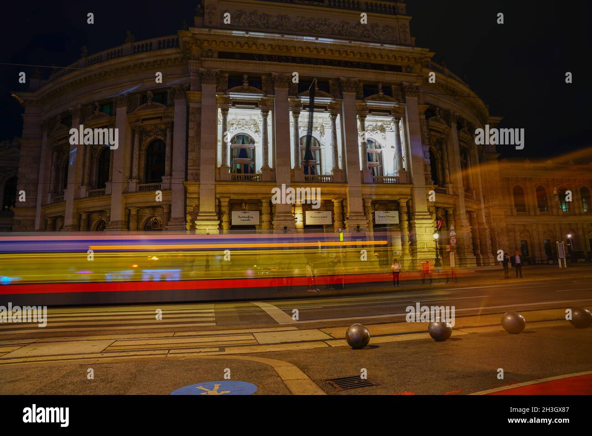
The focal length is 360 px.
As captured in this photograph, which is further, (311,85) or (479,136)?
(479,136)

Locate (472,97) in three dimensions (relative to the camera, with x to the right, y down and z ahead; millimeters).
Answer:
(20272, -13847, 41875)

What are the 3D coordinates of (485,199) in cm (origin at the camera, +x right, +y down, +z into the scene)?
(2383, -229, 4578)

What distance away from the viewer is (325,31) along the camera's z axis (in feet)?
109

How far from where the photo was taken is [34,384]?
516 centimetres

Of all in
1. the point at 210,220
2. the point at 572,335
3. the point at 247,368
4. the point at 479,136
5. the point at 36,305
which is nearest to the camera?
the point at 247,368

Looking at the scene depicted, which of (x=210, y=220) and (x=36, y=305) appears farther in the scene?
(x=210, y=220)

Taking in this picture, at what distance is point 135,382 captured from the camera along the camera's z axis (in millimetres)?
5168

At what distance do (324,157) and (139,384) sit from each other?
103 ft

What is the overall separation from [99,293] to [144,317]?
463cm

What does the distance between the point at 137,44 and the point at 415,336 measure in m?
37.7

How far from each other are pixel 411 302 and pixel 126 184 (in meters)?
28.3

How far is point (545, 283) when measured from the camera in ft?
67.7

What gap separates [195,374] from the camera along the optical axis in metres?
5.50

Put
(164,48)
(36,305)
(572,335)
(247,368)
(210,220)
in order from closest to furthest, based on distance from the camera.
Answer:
(247,368)
(572,335)
(36,305)
(210,220)
(164,48)

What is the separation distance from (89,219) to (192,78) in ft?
54.4

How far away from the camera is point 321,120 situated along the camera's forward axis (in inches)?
1359

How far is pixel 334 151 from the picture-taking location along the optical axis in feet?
106

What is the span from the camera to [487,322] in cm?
942

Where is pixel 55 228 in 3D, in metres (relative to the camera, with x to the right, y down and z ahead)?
(-24.36, 1.11, 36.88)

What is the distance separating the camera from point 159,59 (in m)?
33.7

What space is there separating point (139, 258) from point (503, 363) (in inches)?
552

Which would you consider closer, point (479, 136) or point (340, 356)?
point (340, 356)
